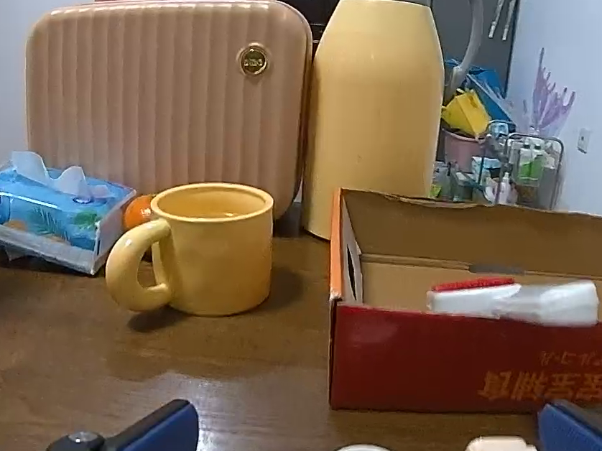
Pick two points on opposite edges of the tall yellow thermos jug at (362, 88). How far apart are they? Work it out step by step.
Physical span: about 13.7 cm
Endpoints: (313, 71), (440, 115)
Span in pixels = sqrt((440 - 313)^2 + (115 - 71)^2) = 134 px
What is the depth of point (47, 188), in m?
0.411
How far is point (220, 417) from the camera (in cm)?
29.1
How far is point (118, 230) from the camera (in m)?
0.457
